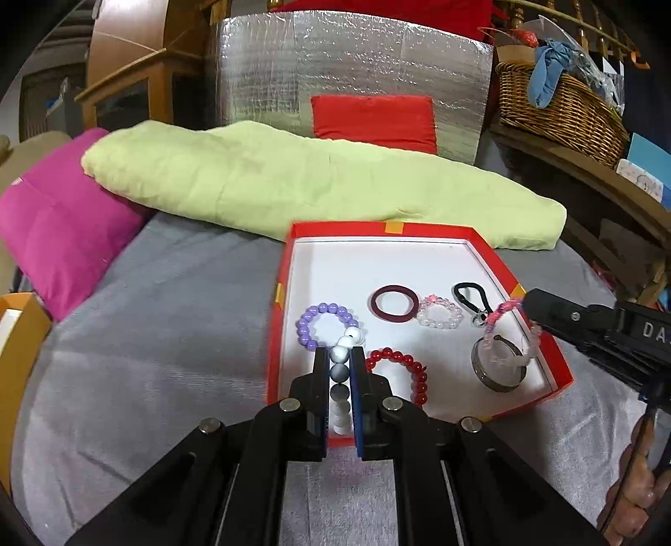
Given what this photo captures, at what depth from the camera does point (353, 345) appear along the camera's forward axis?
5.25 inches

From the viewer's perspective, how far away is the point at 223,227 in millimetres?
351

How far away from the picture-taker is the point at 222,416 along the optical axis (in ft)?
0.530

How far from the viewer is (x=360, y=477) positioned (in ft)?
0.444

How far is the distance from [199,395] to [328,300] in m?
0.150

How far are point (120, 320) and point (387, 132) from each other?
81.5 cm

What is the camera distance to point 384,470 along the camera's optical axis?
138 millimetres

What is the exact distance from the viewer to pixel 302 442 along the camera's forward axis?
0.071 m

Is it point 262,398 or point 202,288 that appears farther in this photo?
point 202,288

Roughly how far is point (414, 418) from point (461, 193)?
1.359 feet

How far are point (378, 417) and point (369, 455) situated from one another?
14mm

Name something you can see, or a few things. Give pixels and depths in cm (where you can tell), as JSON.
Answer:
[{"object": "orange box", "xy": [16, 357]}, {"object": "metal bangle", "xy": [498, 368]}, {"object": "wicker basket", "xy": [557, 105]}, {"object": "red bead bracelet", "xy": [413, 370]}, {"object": "pale pink bead bracelet", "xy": [438, 313]}, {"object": "lime green folded blanket", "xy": [293, 180], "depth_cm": 32.1}]

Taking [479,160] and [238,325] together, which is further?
[479,160]

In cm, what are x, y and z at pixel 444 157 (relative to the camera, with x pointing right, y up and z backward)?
(40.7, 48.7, -80.7)

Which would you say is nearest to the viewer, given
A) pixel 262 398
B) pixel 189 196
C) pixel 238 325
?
pixel 262 398

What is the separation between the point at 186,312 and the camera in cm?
23.7

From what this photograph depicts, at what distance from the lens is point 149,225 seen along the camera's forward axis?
334 millimetres

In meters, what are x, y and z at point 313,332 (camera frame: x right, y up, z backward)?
(-0.019, -0.039, -0.225)
